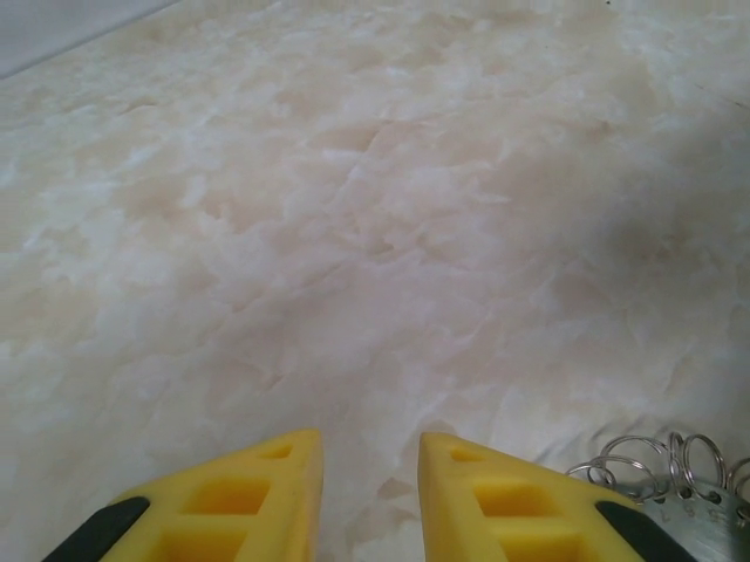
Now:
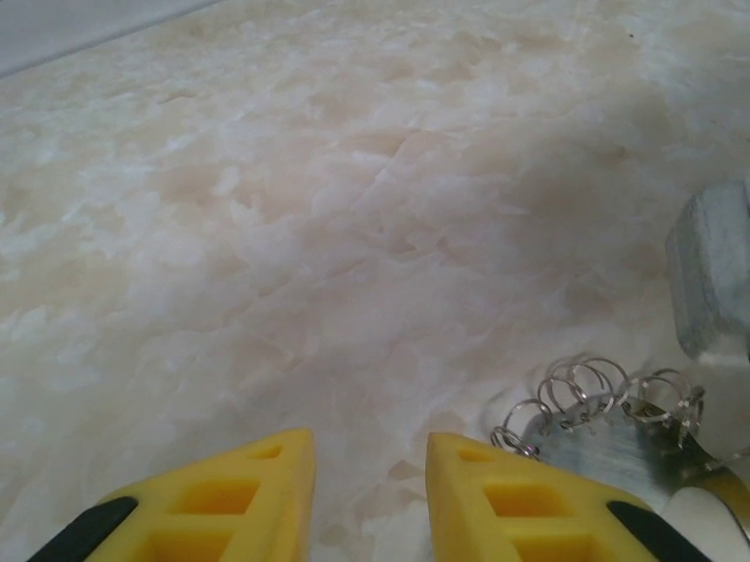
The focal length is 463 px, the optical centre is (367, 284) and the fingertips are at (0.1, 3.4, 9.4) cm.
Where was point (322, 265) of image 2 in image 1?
[297, 273]
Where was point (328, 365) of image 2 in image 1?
[309, 381]
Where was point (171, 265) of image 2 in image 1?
[140, 285]
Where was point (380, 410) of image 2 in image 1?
[365, 425]
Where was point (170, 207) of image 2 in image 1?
[136, 224]
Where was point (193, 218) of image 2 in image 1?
[160, 233]
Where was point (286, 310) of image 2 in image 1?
[261, 325]
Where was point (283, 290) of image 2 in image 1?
[257, 304]
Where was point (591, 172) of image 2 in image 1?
[573, 151]
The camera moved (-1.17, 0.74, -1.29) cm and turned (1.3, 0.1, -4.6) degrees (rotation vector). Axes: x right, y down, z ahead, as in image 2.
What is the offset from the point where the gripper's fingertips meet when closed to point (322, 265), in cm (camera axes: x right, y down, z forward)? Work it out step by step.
Same point in image 1: (297, 273)
Lens distortion: small
Corrected for the turn = (297, 273) rotated by (-1.3, -0.1, 4.6) degrees = (297, 278)
Shift in x = 297 - 322 = -25 px
Pixels from centre = 297 - 367 = -70 px
Depth = (focal length · move right - pixels from centre · move ahead) / shift = (463 · (-1.17) - (-70) · (-1.29)) / (-25) = (-541.71 - 90.3) / (-25) = -632.01 / (-25) = 25.3 cm
Right of the camera = (x - centre x) · depth / focal length = (322 - 367) · 25.3 / 463 = -2.5 cm
Down from the camera = (y - centre y) · depth / focal length = (265 - 284) · 25.3 / 463 = -1.0 cm
From the fingertips = (right, down, depth) - fingertips = (-2.5, -1.0, 25.3) - (0.1, 3.4, 9.4) = (-2.6, -4.4, 15.9) cm
If I closed now, would that point be between the fingertips? no
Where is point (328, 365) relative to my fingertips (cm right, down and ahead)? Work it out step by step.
Same point in image 1: (309, 381)
Lens distortion: small
Corrected for the turn = (309, 381) rotated by (-1.3, -0.1, 4.6) degrees = (300, 387)
Shift in x = 300 - 328 = -28 px
Pixels from centre = 300 - 367 = -67 px
Depth = (focal length · move right - pixels from centre · move ahead) / shift = (463 · (-1.17) - (-67) · (-1.29)) / (-28) = (-541.71 - 86.43) / (-28) = -628.14 / (-28) = 22.4 cm
Right of the camera = (x - centre x) · depth / focal length = (328 - 367) · 22.4 / 463 = -1.9 cm
Down from the camera = (y - centre y) · depth / focal length = (365 - 284) · 22.4 / 463 = 3.9 cm
From the fingertips = (right, down, depth) - fingertips = (-1.9, 3.9, 22.4) - (0.1, 3.4, 9.4) = (-2.0, 0.5, 13.0) cm
If I closed now, would that point be between the fingertips? no
